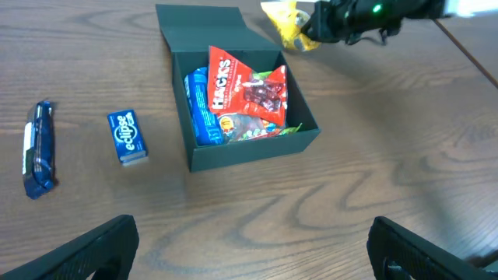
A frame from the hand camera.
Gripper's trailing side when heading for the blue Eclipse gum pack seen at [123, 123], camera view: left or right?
right
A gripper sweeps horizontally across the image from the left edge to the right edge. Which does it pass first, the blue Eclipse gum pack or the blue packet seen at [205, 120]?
the blue Eclipse gum pack
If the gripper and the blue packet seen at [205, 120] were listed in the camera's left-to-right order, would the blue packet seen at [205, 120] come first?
yes
